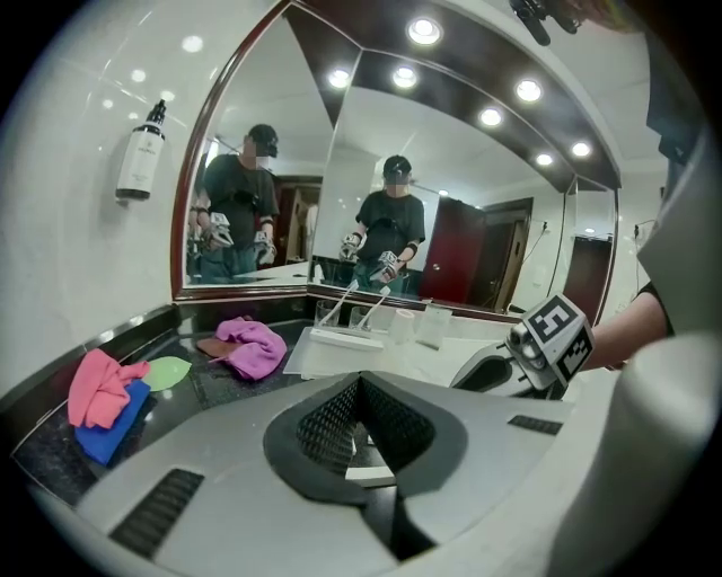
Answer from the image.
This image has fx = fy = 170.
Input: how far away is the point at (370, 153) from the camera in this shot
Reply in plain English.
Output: The camera is separated from the point at (370, 153) by 64.1 in.
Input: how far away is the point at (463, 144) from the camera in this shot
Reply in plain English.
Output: The camera is separated from the point at (463, 144) by 43.0 in.
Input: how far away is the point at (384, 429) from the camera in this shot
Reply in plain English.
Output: The camera is separated from the point at (384, 429) by 2.9 in.
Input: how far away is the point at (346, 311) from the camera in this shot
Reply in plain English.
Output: The camera is separated from the point at (346, 311) by 22.2 in.
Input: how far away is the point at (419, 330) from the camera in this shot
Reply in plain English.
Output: The camera is separated from the point at (419, 330) by 22.6 in.
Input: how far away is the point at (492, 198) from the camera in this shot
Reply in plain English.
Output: The camera is separated from the point at (492, 198) by 66.3 in.
